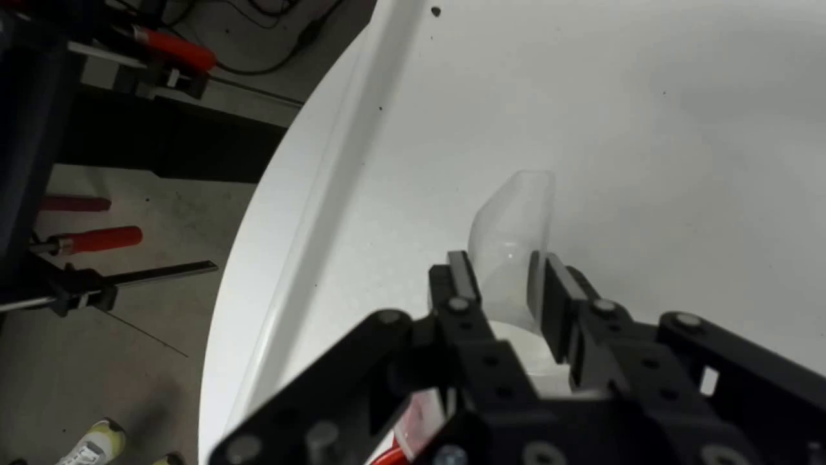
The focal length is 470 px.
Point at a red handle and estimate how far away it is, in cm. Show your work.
Position in the image: (113, 237)
Edges: (72, 243), (142, 234)
Span in pixels = √((142 - 72)² + (243 - 234)²) = 71 px
True span ≈ 7.4 cm
Depth = focal length · true span / span in pixels = 470 · 7.4 / 71 = 49.0 cm
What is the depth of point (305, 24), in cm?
114.0
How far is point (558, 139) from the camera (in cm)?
29.6
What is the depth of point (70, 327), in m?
1.566
